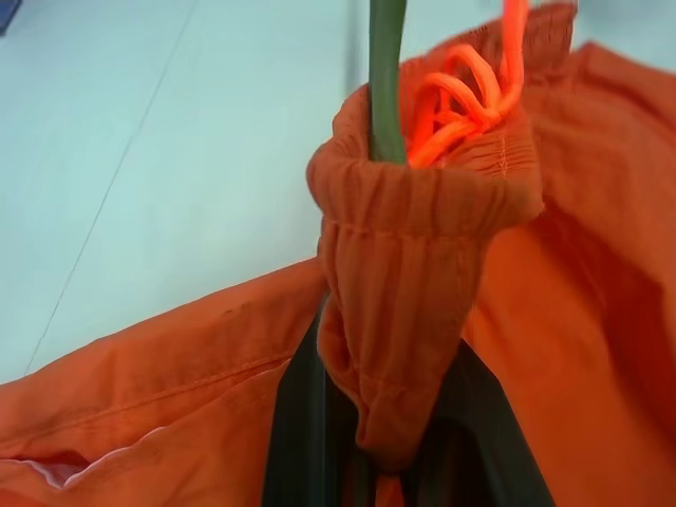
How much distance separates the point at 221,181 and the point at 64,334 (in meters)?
0.11

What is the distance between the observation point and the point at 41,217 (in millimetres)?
258

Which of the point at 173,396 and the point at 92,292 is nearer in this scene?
the point at 173,396

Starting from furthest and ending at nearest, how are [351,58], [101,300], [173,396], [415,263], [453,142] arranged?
[351,58]
[101,300]
[173,396]
[453,142]
[415,263]

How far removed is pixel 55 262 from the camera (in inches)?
9.24

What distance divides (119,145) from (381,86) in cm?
26.7

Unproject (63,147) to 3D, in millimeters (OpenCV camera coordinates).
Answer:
(-192, -77, 293)

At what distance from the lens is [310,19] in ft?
1.02

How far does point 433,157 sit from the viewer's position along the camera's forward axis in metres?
0.08

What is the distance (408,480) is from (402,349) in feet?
0.07

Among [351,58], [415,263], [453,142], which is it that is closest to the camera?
[415,263]

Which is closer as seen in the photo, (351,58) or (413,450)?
(413,450)

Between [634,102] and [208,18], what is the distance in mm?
324

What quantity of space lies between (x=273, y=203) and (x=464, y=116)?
0.15 meters

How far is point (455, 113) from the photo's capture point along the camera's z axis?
0.08 meters

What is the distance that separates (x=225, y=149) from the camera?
25.5 cm

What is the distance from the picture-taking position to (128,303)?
20.6cm

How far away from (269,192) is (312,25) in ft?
0.52

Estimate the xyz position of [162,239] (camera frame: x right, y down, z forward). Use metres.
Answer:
(-0.094, -0.009, 0.227)

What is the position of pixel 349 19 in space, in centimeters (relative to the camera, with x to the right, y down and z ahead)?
(0.9, -17.2, 30.1)

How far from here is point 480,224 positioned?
0.05 m

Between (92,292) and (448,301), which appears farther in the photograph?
(92,292)

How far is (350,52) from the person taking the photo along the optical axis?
11.04 inches
